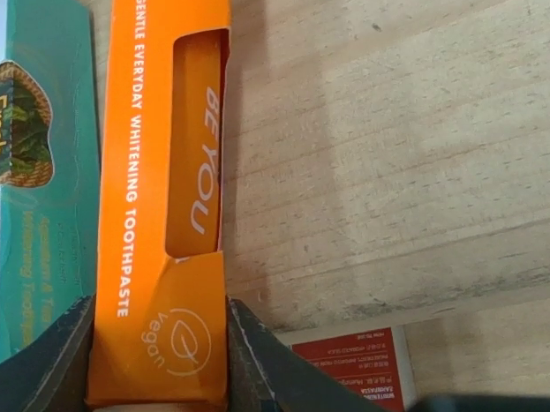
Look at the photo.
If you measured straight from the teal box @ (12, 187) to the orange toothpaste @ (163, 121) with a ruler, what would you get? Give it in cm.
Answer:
6.5
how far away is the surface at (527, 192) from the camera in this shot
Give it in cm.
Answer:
14.5
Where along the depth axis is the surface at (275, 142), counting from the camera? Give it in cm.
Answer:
17.6
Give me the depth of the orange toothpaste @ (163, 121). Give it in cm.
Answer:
12.2
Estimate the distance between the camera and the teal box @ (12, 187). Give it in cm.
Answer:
15.8
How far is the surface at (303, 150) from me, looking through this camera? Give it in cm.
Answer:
17.2
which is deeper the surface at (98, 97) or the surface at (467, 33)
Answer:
surface at (98, 97)
